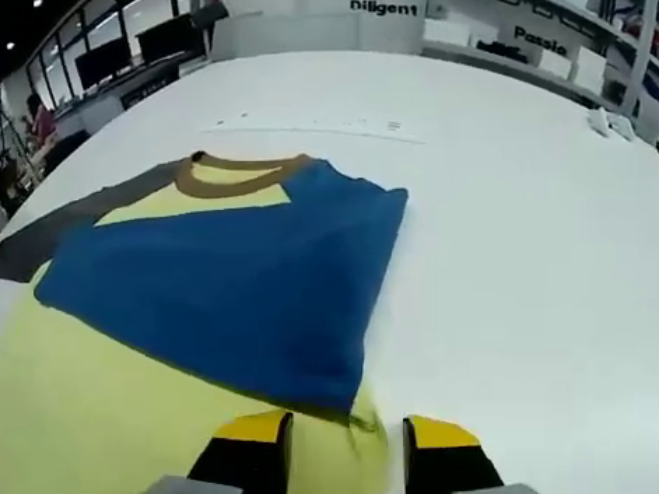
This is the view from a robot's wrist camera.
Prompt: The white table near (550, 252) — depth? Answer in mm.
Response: It's 177 mm away.

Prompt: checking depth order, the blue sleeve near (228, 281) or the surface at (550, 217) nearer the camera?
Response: The blue sleeve near (228, 281), by the look of it.

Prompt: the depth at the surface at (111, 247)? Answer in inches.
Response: Close to 8.0 in.

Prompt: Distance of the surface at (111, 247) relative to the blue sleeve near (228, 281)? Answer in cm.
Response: approx 13.6 cm

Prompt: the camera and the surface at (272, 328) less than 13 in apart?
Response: yes

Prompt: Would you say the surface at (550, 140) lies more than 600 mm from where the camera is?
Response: no

